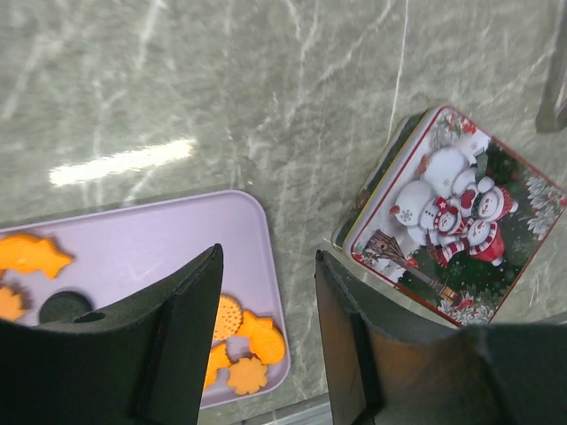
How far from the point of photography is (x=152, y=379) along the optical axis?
72 millimetres

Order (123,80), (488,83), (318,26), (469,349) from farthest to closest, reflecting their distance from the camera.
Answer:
(488,83), (318,26), (123,80), (469,349)

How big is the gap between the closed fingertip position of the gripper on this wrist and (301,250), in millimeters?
225

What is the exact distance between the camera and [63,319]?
0.325m

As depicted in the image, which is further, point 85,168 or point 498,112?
point 498,112

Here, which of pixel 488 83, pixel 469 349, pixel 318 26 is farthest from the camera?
pixel 488 83

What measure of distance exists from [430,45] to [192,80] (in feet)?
0.832

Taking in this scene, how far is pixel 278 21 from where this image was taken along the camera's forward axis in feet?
1.119

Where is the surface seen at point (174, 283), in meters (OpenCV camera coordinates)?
(-0.031, 0.020, 0.101)

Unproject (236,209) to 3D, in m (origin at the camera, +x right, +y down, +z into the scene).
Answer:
(-0.047, -0.005, 0.350)

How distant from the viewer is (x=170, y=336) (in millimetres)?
83

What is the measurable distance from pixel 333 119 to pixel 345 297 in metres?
0.298

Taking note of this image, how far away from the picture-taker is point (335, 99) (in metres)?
0.359

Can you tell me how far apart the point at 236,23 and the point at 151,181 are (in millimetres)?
175

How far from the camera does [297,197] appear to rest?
36.4 centimetres

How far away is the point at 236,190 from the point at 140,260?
11.8 centimetres

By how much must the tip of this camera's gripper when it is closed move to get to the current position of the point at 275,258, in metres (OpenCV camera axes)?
(-0.001, 0.029, 0.219)

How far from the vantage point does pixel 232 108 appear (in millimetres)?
343

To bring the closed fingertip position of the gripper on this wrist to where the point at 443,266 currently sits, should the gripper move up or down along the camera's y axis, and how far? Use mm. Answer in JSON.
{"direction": "down", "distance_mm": 31}

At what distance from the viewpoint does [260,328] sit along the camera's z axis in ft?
1.168

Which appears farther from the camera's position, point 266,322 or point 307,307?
point 307,307

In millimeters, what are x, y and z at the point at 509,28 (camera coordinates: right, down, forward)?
(254, -207, 382)

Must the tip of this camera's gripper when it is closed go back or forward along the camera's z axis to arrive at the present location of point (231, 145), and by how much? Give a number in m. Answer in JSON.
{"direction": "forward", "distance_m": 0.198}

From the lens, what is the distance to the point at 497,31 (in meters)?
0.380

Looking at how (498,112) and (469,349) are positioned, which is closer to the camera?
(469,349)

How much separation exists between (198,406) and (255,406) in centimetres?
31.0

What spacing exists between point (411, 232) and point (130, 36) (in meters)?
0.319
